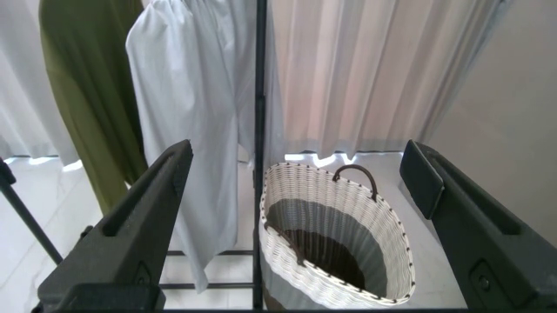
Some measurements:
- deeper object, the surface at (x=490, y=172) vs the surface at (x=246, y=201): the surface at (x=246, y=201)
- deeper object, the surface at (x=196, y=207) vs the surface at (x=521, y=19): the surface at (x=521, y=19)
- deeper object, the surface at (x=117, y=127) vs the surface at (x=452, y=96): the surface at (x=452, y=96)
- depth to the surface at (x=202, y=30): 52 cm
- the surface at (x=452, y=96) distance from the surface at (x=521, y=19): 37 cm
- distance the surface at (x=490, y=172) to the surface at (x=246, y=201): 106 cm
